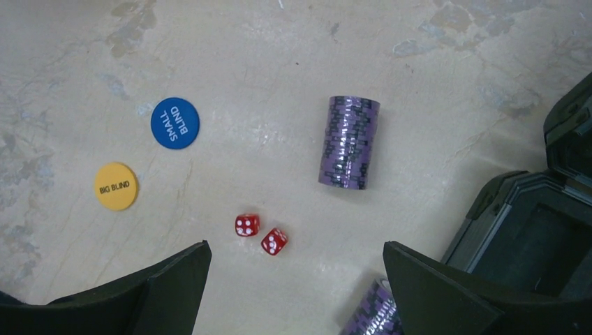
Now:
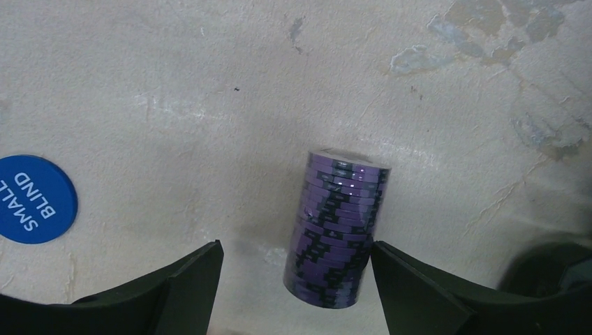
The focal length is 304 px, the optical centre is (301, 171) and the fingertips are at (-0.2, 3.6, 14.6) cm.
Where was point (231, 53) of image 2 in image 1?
[295, 43]
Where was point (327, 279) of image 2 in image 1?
[334, 167]
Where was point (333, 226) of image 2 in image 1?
[336, 134]
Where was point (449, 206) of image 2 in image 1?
[431, 146]
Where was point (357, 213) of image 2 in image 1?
[350, 125]
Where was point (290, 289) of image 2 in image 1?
[318, 180]
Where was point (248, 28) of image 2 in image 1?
[307, 29]
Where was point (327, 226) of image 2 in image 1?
[333, 134]
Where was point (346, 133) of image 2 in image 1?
[362, 92]
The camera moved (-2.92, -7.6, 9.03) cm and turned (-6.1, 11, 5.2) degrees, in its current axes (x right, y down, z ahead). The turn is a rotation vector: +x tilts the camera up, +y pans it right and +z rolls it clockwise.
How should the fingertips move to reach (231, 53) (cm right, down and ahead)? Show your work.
Same point in image 1: (295, 43)
Lens distortion: small
Without the rotation = (295, 43) rotated by (6.1, -11, -5.2) degrees = (219, 3)
Disparity in y = 3 - 53 = -50 px
Pixels from centre = 3 - 171 = -168 px
Depth = (focal length * move down - pixels from centre * move ahead) / disparity = (304 * (-7.6) - (-168) * 9.03) / (-50) = (-2310.4 - (-1517.04)) / (-50) = -793.36 / (-50) = 15.9 cm
Right of the camera = (x - centre x) * depth / focal length = (231 - 301) * 15.9 / 304 = -3.7 cm
Down from the camera = (y - centre y) * depth / focal length = (53 - 171) * 15.9 / 304 = -6.2 cm
From the fingertips = (right, down, depth) - fingertips = (-3.7, -6.2, 15.9) - (-0.2, 3.6, 14.6) = (-3.5, -9.8, 1.3) cm
Between the fingers? no
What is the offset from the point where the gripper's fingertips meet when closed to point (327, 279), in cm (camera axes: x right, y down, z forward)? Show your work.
Same point in image 1: (334, 167)
Lens distortion: small
Without the rotation = (334, 167) rotated by (6.1, -11, -5.2) degrees = (274, 134)
Disparity in y = 134 - 279 = -145 px
Pixels from centre = 134 - 171 = -37 px
Depth = (focal length * move down - pixels from centre * move ahead) / disparity = (304 * (-7.6) - (-37) * 9.03) / (-145) = (-2310.4 - (-334.11)) / (-145) = -1976.29 / (-145) = 13.6 cm
Right of the camera = (x - centre x) * depth / focal length = (327 - 301) * 13.6 / 304 = 1.2 cm
Down from the camera = (y - centre y) * depth / focal length = (279 - 171) * 13.6 / 304 = 4.8 cm
From the fingertips = (right, down, depth) - fingertips = (1.2, 4.8, 13.6) - (-0.2, 3.6, 14.6) = (1.4, 1.2, -1.0) cm
Between the fingers? yes
